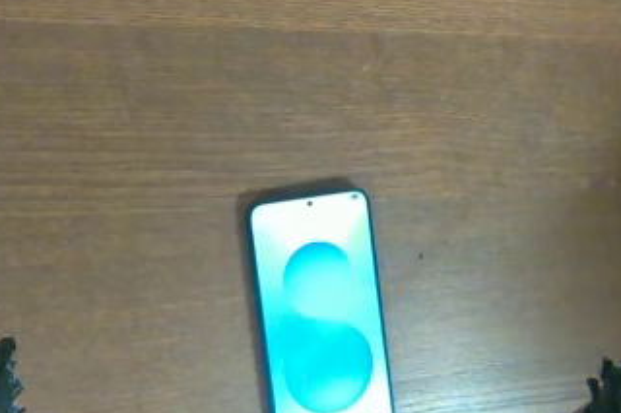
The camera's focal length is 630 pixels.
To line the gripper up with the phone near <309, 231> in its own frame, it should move 0.004 metres to the left and 0.126 metres down.
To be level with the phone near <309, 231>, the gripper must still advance 0.245 metres.
